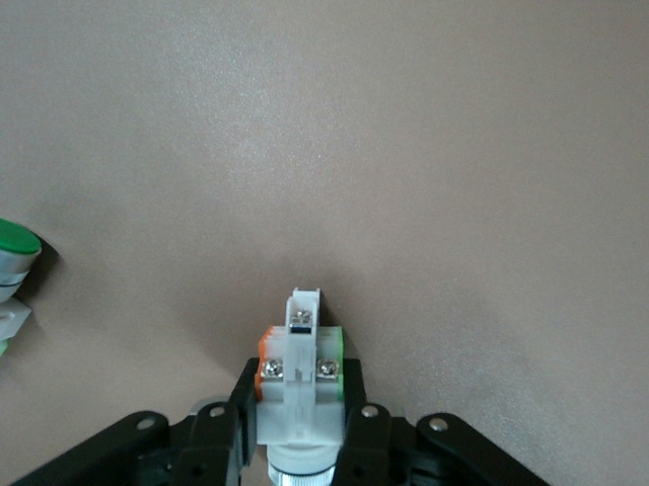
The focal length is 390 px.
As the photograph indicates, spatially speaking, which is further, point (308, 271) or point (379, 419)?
point (308, 271)

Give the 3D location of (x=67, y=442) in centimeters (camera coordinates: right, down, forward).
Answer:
(-11.2, 8.5, 16.8)

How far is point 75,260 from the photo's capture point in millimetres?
164

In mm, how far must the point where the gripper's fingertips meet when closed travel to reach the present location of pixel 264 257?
60

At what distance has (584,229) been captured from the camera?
167mm

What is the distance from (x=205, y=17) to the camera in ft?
0.526

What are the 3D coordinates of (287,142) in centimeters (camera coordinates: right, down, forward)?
(-1.7, -4.4, 16.3)

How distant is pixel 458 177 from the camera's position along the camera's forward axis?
0.542ft

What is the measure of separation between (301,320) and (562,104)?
141mm

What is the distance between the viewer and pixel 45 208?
6.42 inches

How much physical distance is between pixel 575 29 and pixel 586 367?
5.67 inches

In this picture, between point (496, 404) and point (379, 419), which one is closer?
point (379, 419)

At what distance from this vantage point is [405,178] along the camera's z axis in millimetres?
165

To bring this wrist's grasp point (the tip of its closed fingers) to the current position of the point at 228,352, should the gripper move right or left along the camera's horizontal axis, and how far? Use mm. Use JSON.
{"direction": "left", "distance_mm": 32}

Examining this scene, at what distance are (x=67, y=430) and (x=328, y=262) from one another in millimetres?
134

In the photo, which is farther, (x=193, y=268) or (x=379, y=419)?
(x=193, y=268)

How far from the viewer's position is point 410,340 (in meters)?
0.168

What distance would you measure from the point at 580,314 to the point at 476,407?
0.199 ft

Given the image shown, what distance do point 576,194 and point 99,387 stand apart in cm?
22.0

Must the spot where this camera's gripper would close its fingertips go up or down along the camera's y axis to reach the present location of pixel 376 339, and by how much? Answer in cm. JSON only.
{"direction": "up", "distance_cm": 2.3}

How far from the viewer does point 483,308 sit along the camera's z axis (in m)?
0.168

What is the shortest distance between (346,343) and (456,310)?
0.162 ft

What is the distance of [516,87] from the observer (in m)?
0.164

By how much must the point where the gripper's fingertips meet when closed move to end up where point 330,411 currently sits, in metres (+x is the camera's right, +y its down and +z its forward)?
(0.011, -0.008, -0.035)

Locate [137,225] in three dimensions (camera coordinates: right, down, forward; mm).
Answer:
(-80, -9, 164)
